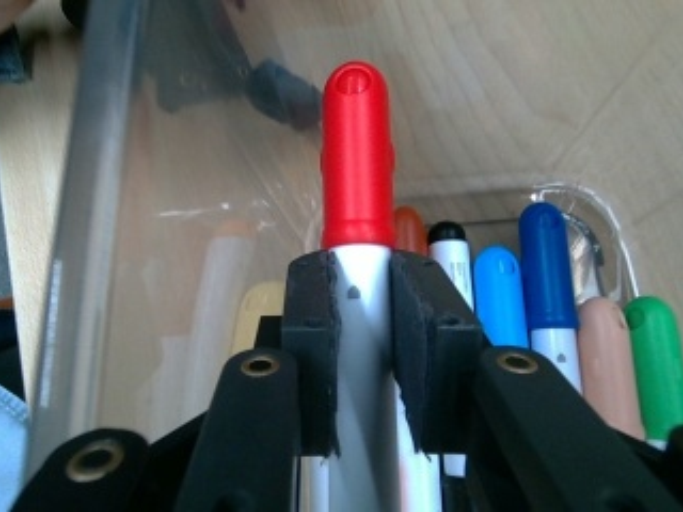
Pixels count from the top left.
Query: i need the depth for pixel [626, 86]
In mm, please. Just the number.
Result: 204
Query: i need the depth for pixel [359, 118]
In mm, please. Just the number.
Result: 117
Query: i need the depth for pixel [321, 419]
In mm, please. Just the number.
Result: 77
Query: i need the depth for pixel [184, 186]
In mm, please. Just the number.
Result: 207
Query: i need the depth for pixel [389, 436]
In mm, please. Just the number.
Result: 92
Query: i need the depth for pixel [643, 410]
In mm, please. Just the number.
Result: 155
